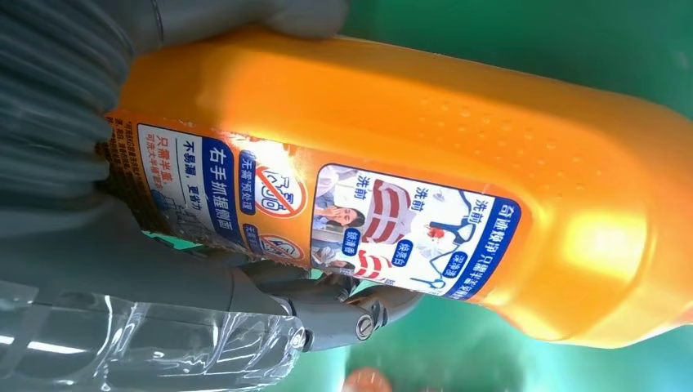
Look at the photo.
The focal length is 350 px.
the spot at pixel 304,122 depth - 94 mm.
the spot at pixel 313,122 camera distance - 94 mm.
range to the spot at pixel 306,117 - 94 mm.
